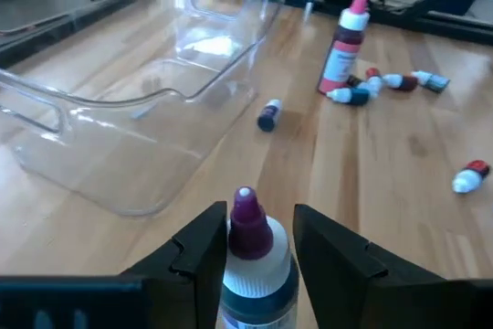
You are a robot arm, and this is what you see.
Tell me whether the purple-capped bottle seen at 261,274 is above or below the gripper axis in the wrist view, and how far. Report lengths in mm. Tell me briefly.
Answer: Approximately 9 mm down.
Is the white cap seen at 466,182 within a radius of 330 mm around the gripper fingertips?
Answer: Yep.
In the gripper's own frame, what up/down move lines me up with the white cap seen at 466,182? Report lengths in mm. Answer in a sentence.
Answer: Move 43 mm down.
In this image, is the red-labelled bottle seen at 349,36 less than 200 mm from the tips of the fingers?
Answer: Nope.
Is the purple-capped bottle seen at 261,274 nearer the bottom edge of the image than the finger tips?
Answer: Yep.
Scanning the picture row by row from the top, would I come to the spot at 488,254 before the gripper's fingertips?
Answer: Nope.
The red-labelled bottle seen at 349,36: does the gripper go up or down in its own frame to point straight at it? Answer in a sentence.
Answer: It's up.
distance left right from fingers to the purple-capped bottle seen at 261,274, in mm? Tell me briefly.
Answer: Should be 3 mm left.
